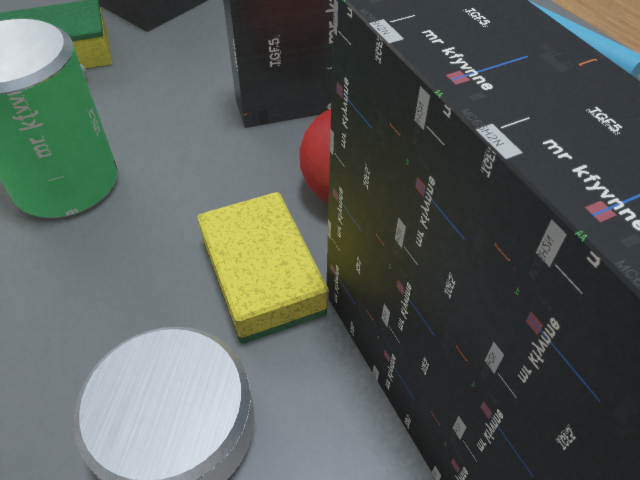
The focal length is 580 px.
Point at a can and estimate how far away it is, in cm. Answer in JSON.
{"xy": [165, 409], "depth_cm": 27.9}
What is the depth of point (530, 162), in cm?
15.4
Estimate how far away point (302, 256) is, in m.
0.35
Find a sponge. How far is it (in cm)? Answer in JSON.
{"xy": [262, 267], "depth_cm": 34.2}
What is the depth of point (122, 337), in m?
0.34
